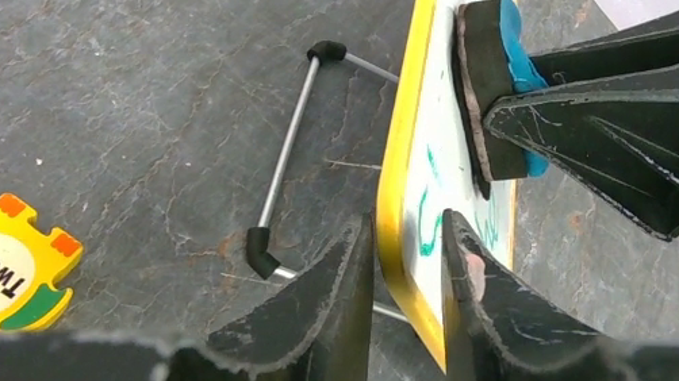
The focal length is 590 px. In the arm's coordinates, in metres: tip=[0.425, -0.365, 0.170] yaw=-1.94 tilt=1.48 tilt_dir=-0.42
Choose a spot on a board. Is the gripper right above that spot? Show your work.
Board: at (426, 185)
Spot straight below the gripper: (406, 226)
Offset right in the image ≈ 0.007 m
Offset up in the image ≈ 0.015 m
Image right, in the arm's axes = (cos(yaw), sin(yaw)) = (cos(-1.94), sin(-1.94)) = (-0.361, -0.933)
Image up, in the arm's axes = (-sin(yaw), cos(yaw)) = (0.933, -0.361)
Move = offset right × image right + offset up × image up = 0.007 × (-0.361, -0.933) + 0.015 × (0.933, -0.361) = (0.011, -0.012) m
Target = tip + move = (0.425, -0.365) + (0.011, -0.012) = (0.436, -0.377) m
Distance to move = √(0.011² + (-0.012)²) = 0.016 m
Lined up (within 0.02 m)? 0.016 < 0.02, so yes
